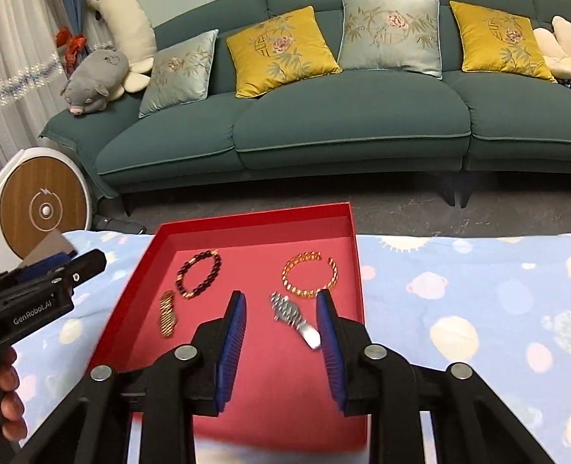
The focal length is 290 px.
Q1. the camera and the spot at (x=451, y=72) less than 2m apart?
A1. yes

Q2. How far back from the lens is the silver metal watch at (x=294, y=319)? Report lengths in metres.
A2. 0.253m

